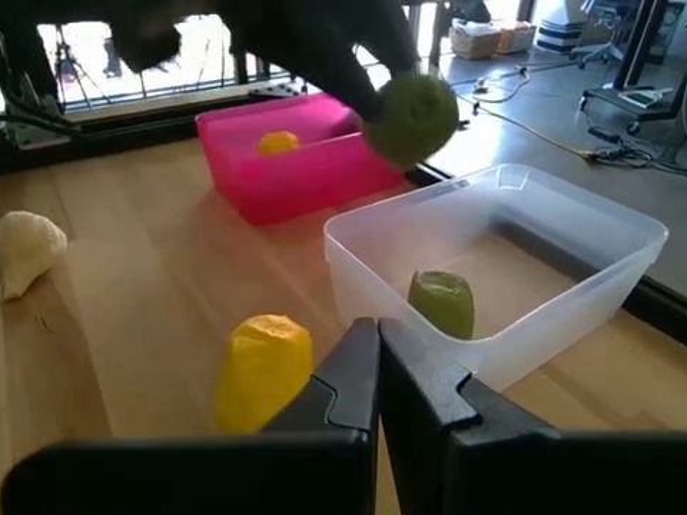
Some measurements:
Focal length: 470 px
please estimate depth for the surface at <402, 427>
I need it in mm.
About 80 mm
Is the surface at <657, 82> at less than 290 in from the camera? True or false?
True
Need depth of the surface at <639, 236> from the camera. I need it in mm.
About 294 mm
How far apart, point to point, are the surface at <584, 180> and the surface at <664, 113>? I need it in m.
About 1.043 m
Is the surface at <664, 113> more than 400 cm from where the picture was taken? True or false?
False
